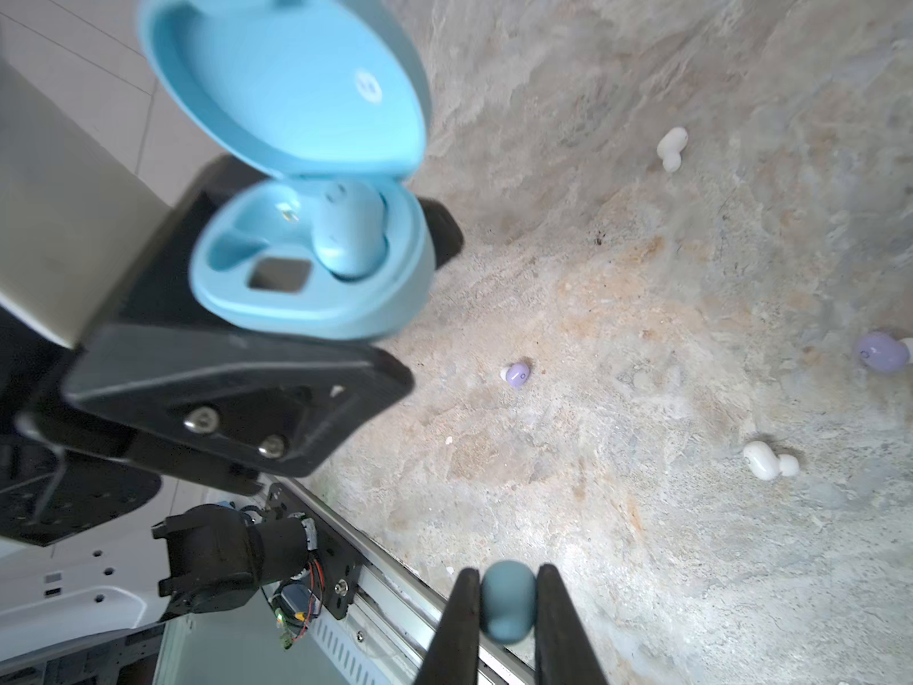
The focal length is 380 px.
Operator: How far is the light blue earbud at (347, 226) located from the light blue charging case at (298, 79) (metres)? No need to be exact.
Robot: 0.03 metres.
